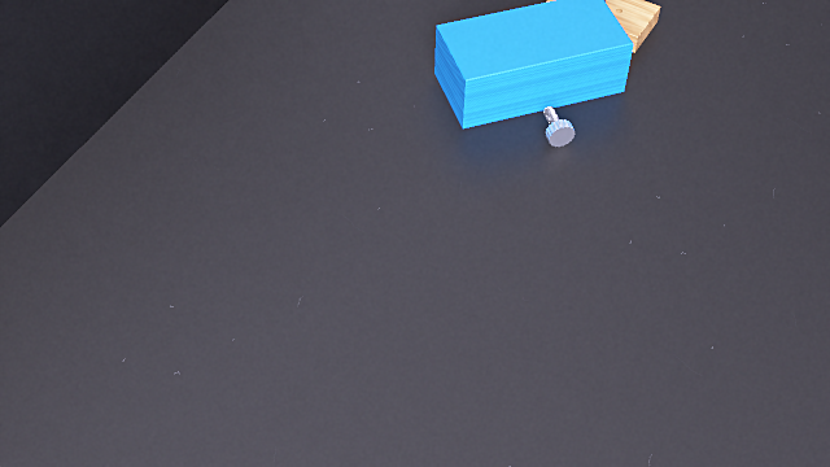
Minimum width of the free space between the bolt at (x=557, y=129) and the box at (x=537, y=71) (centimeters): 0.9 cm
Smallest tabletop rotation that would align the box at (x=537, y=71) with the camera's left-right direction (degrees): 19 degrees
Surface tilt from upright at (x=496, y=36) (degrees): 90 degrees
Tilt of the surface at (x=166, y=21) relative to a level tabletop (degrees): 90 degrees
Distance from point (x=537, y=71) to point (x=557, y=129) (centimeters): 4.2 cm
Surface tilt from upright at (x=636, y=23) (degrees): 89 degrees
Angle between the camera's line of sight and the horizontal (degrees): 50 degrees
